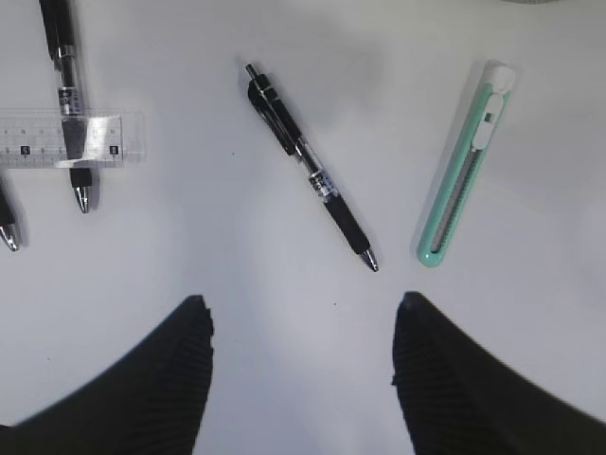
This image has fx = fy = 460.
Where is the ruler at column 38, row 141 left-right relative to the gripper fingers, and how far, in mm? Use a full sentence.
The side offset from the fingertips to the ruler at column 38, row 141 works out to 148 millimetres left.
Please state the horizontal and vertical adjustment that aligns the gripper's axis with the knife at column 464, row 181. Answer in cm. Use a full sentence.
It's 10.3 centimetres right and 2.9 centimetres down in the gripper's frame.
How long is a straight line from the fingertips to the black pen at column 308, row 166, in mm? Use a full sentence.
The black pen at column 308, row 166 lies roughly 167 millimetres from the fingertips.
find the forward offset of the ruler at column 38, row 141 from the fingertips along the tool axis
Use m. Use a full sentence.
Projected onto the approach axis, the distance from the fingertips to the ruler at column 38, row 141 comes to 0.167 metres.
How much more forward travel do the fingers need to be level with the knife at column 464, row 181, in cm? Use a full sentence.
Measured along the approach axis, the fingertips are short of the knife at column 464, row 181 by 16.4 centimetres.
